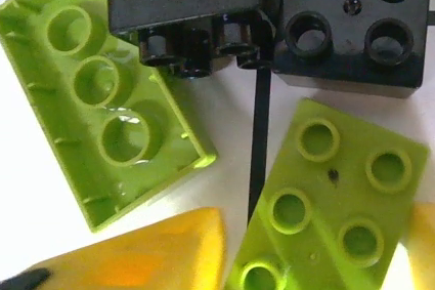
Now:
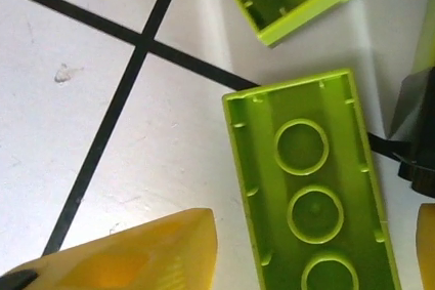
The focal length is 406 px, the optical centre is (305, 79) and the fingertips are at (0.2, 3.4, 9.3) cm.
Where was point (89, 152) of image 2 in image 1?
out of view
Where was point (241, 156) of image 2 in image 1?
[17, 59]
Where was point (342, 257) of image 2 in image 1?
[129, 112]
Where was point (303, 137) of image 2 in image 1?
[73, 24]
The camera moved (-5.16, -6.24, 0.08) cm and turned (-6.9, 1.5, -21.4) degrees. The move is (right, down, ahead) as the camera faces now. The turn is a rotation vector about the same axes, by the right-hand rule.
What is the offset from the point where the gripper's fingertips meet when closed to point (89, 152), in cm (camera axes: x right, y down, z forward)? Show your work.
Same point in image 1: out of view, so can't triangulate
Depth by eye: about 11.1 cm
Right of the camera = (x - centre x) * depth / focal length = (89 - 305) * 11.1 / 406 = -5.9 cm
Down from the camera = (y - centre y) * depth / focal length = (152 - 79) * 11.1 / 406 = 2.0 cm
From the fingertips = (right, down, depth) - fingertips = (-5.9, 2.0, 11.1) - (0.2, 3.4, 9.3) = (-6.1, -1.4, 1.8) cm
Between the fingers? no
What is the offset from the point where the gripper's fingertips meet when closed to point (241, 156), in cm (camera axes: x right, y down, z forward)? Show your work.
Same point in image 1: (17, 59)
Lens distortion: small
With the camera's turn undone = (17, 59) rotated by (6.9, -1.5, 21.4) degrees = (30, -102)
Shift in y = -102 - 156 = -258 px
Pixels from centre = -102 - 79 = -181 px
Depth = (focal length * move down - pixels from centre * move ahead) / shift = (406 * (-6.24) - (-181) * 0.08) / (-258) = (-2533.44 - (-14.48)) / (-258) = -2518.96 / (-258) = 9.8 cm
Right of the camera = (x - centre x) * depth / focal length = (241 - 305) * 9.8 / 406 = -1.5 cm
Down from the camera = (y - centre y) * depth / focal length = (156 - 79) * 9.8 / 406 = 1.9 cm
From the fingertips = (right, down, depth) - fingertips = (-1.5, 1.9, 9.8) - (0.2, 3.4, 9.3) = (-1.7, -1.5, 0.5) cm
Between the fingers? maybe
